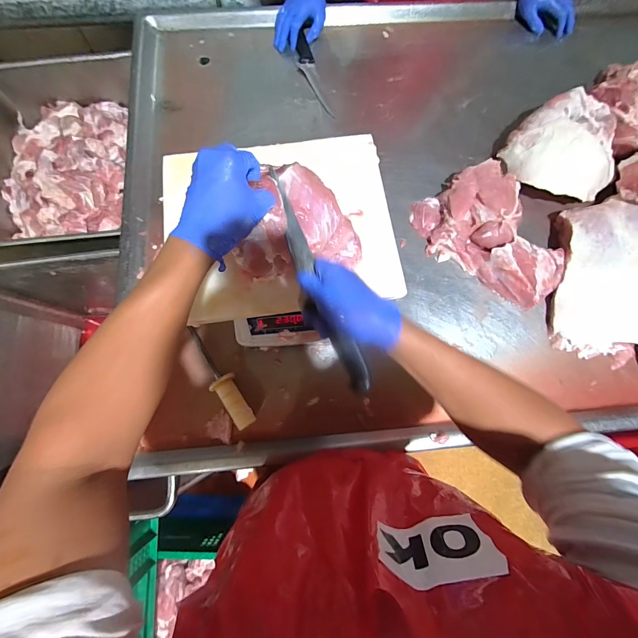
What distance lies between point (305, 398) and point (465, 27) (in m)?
1.13

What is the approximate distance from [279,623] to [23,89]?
1.67 m

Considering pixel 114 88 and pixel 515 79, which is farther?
pixel 114 88

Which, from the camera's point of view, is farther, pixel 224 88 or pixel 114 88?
pixel 114 88

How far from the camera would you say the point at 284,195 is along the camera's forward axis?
40.3 centimetres

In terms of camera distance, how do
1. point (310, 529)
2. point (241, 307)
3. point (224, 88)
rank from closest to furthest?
1. point (310, 529)
2. point (241, 307)
3. point (224, 88)

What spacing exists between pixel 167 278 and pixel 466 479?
1.49m

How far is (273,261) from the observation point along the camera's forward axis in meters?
0.43

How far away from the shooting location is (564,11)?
81.7 cm

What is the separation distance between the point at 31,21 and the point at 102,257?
0.97 meters

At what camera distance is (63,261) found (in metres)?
0.88

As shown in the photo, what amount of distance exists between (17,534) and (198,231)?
252 millimetres

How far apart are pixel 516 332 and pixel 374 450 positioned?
0.39m

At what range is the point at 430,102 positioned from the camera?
1.02 metres

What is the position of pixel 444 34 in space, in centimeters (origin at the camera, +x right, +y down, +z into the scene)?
(36.9, -83.9, 92.2)

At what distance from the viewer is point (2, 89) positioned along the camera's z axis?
1061 mm

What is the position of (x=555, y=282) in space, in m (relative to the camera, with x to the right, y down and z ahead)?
(0.494, -0.077, 0.653)

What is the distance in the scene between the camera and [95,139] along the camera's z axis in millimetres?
1004

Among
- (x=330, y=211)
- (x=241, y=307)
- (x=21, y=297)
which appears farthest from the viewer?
(x=21, y=297)

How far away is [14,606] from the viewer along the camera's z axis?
158 mm

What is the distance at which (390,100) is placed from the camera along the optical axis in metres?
1.06

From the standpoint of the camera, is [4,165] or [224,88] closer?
[224,88]

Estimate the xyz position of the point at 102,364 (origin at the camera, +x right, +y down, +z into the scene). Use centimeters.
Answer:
(-17.4, 3.7, 25.2)
